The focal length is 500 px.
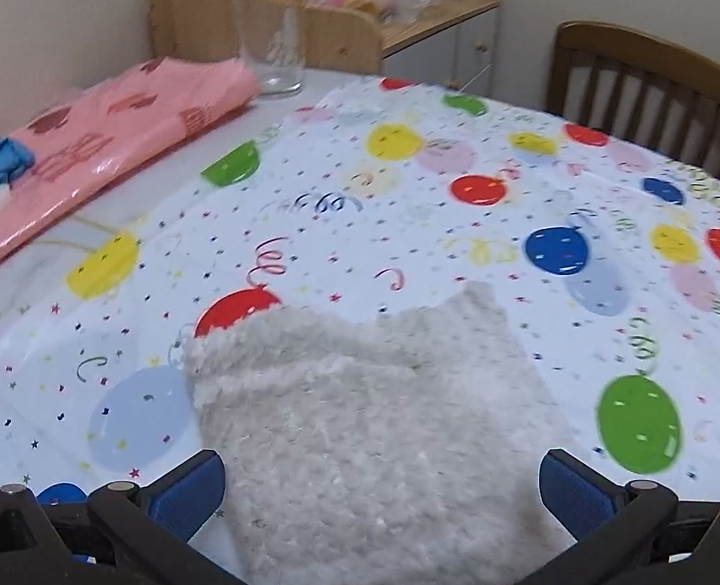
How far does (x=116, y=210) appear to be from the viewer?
290 millimetres

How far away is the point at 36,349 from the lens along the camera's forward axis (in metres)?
0.205

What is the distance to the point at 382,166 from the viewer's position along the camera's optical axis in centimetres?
32.1

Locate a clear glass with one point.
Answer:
(268, 24)

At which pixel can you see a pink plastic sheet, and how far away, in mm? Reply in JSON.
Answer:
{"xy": [78, 148], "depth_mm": 342}

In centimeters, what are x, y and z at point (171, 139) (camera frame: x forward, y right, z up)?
(34.0, -14.2, 11.6)

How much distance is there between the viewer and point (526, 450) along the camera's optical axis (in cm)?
15.9

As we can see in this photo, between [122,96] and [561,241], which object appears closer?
[561,241]

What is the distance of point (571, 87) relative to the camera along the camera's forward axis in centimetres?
87.7

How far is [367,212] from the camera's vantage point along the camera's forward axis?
0.281 meters

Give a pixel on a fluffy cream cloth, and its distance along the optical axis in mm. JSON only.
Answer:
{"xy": [368, 419], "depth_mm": 159}

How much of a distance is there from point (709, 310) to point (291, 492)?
0.235 metres

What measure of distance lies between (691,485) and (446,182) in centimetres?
22.5

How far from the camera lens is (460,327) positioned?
0.667 ft

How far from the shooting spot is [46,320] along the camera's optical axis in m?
0.220

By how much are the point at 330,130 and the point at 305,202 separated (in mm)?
101

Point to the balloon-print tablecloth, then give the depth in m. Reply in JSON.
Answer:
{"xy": [520, 208], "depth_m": 0.287}

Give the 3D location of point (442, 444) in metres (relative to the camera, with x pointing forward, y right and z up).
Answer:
(0.154, 0.027, -0.049)

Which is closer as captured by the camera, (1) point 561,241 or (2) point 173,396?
(2) point 173,396

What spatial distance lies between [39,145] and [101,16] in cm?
23.2

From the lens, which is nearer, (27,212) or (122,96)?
(27,212)
